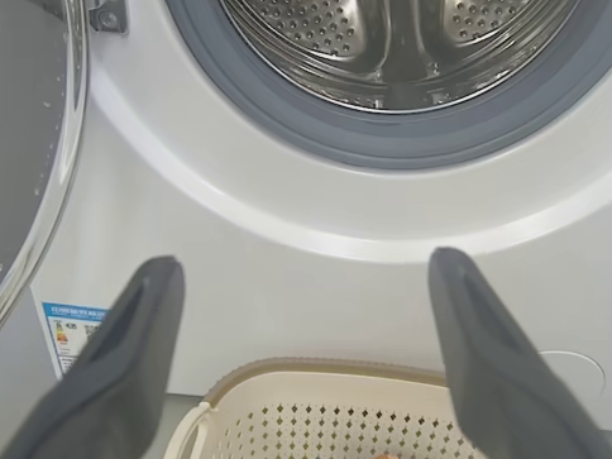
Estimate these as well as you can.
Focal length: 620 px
Tell me the distance from the viewpoint to the point at column 281, row 382.

52.5 centimetres.

I need to know which is nearer the camera, the point at column 608, row 226 or the point at column 492, row 397.

The point at column 492, row 397.

What depth would a depth sensor at the camera report for the point at column 132, row 146?

44.8 centimetres.

distance camera the point at column 220, row 430

50.2 centimetres.

the depth at the point at column 46, row 27?

26.9 centimetres.

100 centimetres: is the point at column 381, row 124 farther than that from the camera? Reply YES or NO.

NO.

